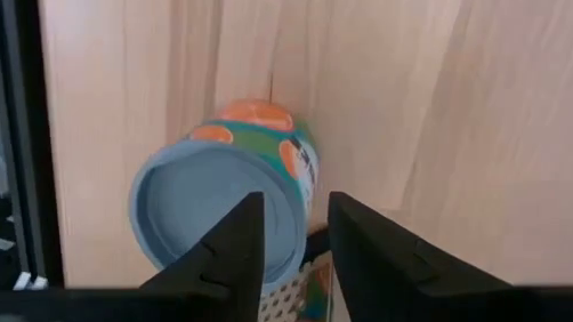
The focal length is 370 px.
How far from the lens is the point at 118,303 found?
33 millimetres

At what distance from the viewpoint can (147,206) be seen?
0.131 metres

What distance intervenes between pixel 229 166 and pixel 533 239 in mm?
139

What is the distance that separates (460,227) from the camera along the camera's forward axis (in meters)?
0.173

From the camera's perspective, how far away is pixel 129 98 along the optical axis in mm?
179

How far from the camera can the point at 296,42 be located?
0.514 ft

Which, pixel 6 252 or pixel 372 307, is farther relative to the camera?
pixel 6 252

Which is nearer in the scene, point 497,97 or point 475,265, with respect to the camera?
point 497,97

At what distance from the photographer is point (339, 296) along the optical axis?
0.174 m

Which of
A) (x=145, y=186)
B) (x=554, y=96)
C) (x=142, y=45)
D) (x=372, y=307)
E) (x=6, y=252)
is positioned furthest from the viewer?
(x=6, y=252)

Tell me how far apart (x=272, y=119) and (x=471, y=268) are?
9.8cm

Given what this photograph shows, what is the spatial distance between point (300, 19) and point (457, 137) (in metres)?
0.082

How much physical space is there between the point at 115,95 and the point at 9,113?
6.5 cm

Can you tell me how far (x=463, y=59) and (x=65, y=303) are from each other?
0.510ft

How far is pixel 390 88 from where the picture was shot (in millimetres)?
157

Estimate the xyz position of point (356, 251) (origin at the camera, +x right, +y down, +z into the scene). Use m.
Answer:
(0.015, 0.020, 0.084)

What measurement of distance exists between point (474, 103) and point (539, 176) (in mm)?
42

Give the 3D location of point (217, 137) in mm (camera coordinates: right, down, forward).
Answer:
(-23, -8, 120)

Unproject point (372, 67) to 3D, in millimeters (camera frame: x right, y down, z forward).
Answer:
(36, -39, 155)

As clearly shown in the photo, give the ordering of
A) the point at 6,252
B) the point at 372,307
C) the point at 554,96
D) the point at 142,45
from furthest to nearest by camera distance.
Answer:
the point at 6,252
the point at 142,45
the point at 554,96
the point at 372,307

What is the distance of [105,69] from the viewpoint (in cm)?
17.6

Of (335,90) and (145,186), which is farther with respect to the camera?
(335,90)

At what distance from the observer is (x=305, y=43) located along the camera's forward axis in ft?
0.513
